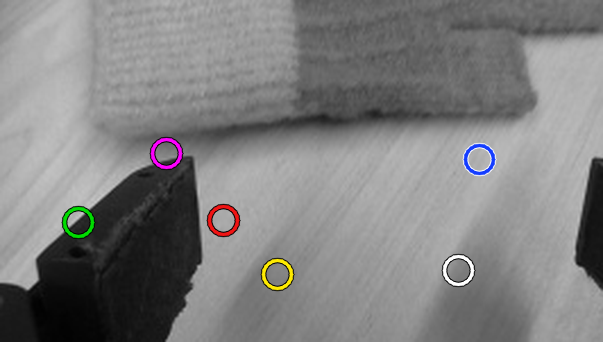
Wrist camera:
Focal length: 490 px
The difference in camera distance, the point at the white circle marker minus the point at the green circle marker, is 5 centimetres.
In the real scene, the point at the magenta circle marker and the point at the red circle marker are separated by 3 centimetres, point to point.
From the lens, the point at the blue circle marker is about 13 centimetres away.
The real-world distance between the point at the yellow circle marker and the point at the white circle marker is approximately 4 centimetres.
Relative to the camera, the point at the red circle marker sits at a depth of 13 centimetres.
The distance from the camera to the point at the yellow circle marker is 12 centimetres.
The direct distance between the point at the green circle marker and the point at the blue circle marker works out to 10 centimetres.
